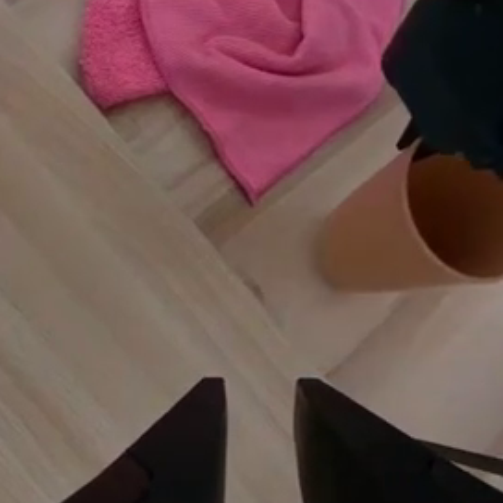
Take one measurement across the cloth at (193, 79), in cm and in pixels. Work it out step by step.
True span ≈ 20.8 cm
Edge pixels: (83, 73), (378, 90)
Span in pixels = √((378 − 83)² + (90 − 73)²) = 295 px
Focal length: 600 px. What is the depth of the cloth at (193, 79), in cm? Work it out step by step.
Distance from the camera = focal length × true span ÷ span in pixels = 600 × 20.8 ÷ 295 = 42.3 cm
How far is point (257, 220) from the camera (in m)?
0.41
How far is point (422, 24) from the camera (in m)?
0.19
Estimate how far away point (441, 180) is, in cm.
35.9
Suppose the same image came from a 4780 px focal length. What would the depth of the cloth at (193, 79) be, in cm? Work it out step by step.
Distance from the camera = focal length × true span ÷ span in pixels = 4780 × 20.8 ÷ 295 = 337.0 cm
